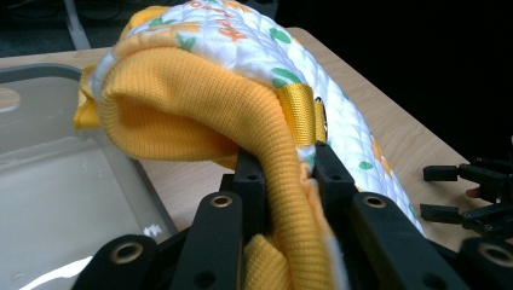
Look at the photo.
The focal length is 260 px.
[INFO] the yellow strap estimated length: 2.1 cm.
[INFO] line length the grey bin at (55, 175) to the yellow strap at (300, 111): 26.4 cm.
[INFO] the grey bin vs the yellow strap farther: The grey bin.
